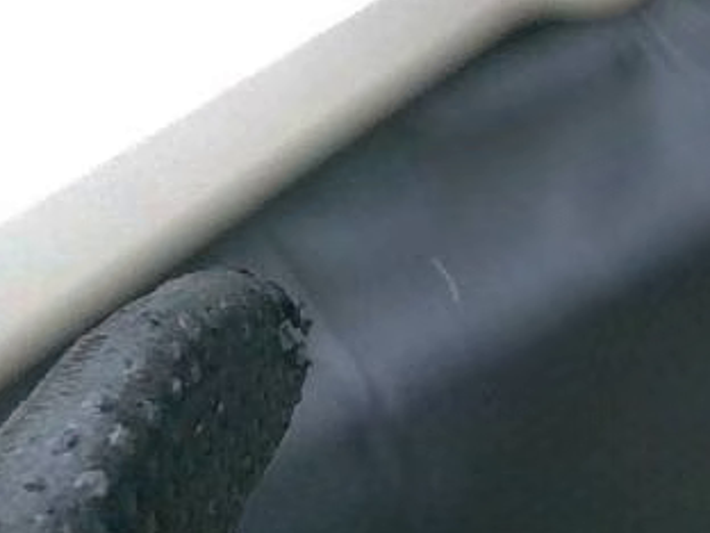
The surface at (x=174, y=194) appears at a camera distance of 19 centimeters.
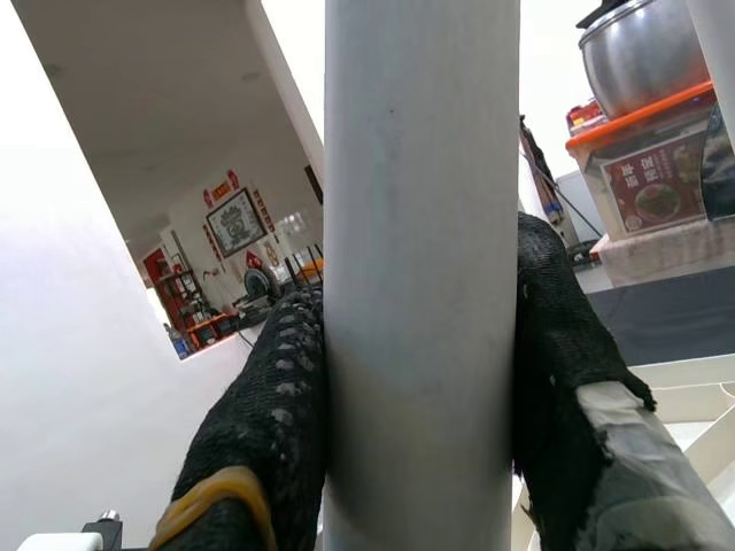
The surface at (x=451, y=133) appears at a camera distance of 6 centimeters.
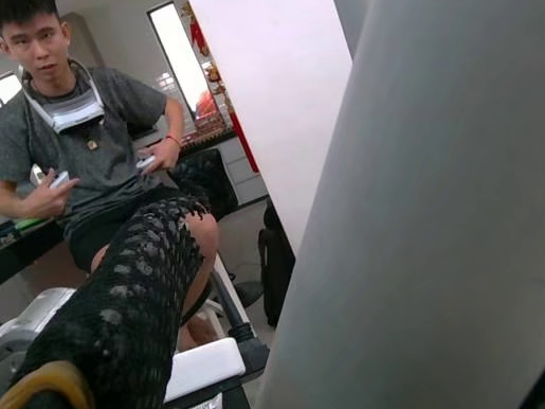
The surface at (x=476, y=96) appears at a camera distance of 5 centimeters.
